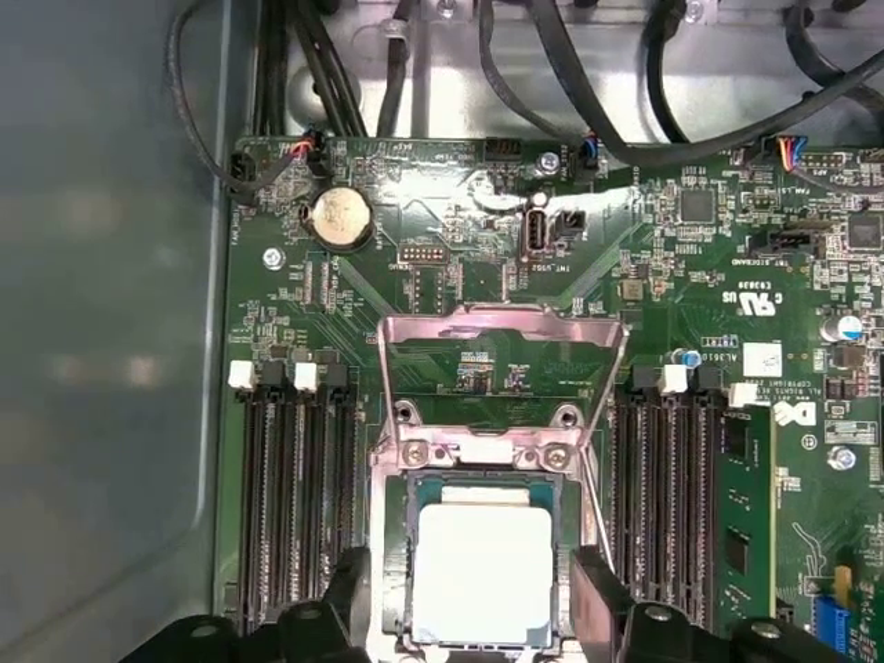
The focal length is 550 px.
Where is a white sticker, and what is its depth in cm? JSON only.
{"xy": [763, 358], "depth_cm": 18.6}
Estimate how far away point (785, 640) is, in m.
0.096
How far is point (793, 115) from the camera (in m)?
0.178
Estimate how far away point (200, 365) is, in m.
0.179
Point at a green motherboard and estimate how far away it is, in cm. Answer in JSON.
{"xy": [738, 270], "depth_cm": 18.8}
